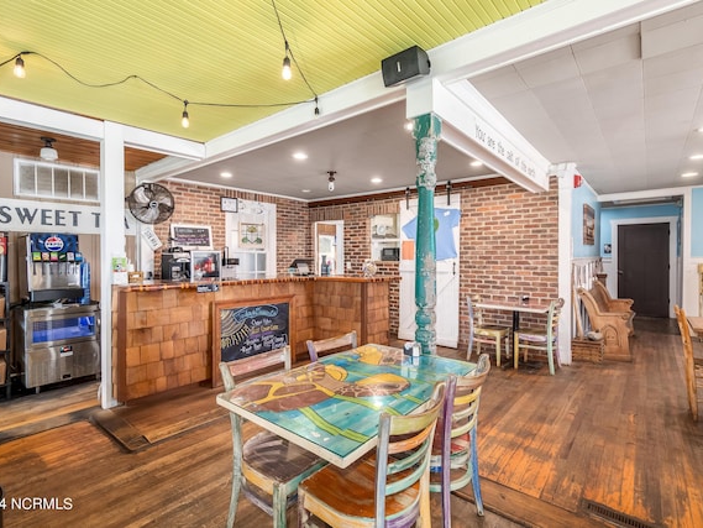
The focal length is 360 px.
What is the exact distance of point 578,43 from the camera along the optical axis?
2.03 meters

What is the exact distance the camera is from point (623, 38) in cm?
199

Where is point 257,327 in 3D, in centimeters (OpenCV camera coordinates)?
(-103, 69, 400)

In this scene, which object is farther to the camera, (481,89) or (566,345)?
(566,345)

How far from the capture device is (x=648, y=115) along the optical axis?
305cm

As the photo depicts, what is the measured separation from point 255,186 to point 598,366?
17.9ft

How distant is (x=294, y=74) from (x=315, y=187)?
3.45 m

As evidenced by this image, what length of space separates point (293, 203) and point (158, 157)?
2746mm

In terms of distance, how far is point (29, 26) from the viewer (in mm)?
2042

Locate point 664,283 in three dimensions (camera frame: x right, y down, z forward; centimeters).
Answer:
(669, 42, 763)

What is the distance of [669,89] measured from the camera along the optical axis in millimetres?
2576

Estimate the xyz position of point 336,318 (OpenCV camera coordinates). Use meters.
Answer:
(-0.19, 0.69, 4.57)

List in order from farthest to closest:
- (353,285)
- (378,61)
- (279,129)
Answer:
(353,285) > (279,129) > (378,61)

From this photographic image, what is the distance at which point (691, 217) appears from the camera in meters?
6.03

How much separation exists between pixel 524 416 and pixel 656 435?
2.93 ft

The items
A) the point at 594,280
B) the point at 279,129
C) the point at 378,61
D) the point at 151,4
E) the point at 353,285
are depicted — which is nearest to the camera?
the point at 151,4

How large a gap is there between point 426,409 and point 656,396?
347cm

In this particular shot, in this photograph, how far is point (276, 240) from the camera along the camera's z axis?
21.6ft

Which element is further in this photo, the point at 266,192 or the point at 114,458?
the point at 266,192

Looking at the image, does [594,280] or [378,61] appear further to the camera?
[594,280]

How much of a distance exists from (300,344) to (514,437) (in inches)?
106

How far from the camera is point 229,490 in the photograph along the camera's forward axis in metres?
2.05

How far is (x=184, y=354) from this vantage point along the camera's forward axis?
351 cm
